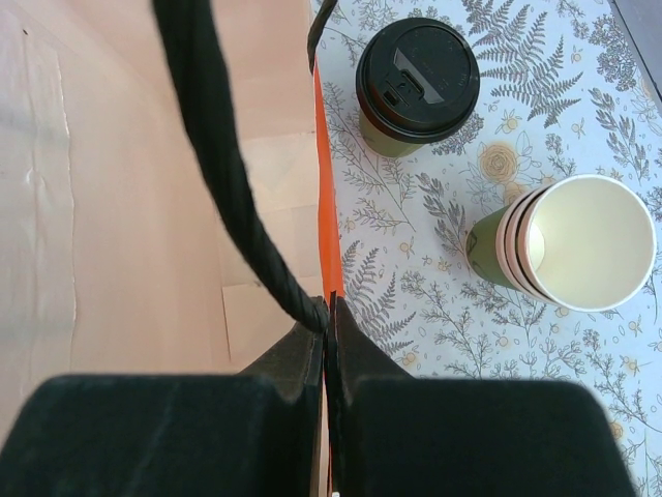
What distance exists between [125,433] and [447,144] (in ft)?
1.351

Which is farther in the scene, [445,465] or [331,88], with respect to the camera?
[331,88]

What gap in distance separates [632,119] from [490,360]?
289 millimetres

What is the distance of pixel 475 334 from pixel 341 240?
0.160m

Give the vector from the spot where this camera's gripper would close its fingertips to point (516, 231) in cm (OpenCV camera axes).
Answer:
(12.6, -3.4, 12.4)

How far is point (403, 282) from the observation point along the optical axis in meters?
0.395

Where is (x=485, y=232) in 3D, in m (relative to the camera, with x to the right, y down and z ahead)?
(0.127, -0.017, 0.333)

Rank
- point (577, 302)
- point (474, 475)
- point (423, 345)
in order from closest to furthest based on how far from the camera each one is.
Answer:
point (474, 475) < point (577, 302) < point (423, 345)

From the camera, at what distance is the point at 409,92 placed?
0.926ft

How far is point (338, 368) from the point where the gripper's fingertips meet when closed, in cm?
6.6

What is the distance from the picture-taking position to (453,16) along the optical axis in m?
0.408

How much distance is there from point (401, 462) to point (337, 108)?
1.311 feet

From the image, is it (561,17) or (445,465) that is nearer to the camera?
(445,465)

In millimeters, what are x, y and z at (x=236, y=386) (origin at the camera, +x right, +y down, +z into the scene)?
(-8, 11, 34)

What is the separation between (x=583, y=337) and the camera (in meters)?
0.403

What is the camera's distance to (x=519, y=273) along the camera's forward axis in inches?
10.76

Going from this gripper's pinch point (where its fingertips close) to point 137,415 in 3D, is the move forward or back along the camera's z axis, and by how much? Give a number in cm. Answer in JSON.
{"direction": "back", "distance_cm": 11.7}

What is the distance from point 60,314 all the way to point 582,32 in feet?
1.961

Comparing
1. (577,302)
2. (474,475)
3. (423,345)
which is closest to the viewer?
(474,475)

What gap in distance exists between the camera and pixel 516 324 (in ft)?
1.312

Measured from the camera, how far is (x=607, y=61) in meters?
0.415

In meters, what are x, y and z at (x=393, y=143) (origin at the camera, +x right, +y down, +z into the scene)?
(0.049, -0.086, 0.320)

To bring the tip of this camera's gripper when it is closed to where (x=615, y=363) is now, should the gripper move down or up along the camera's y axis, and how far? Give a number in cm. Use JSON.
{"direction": "down", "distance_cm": 9.2}

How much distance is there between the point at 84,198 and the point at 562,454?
18.68 inches

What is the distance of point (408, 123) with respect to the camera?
281mm

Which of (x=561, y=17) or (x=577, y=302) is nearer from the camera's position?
(x=577, y=302)

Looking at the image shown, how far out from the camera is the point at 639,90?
0.416 meters
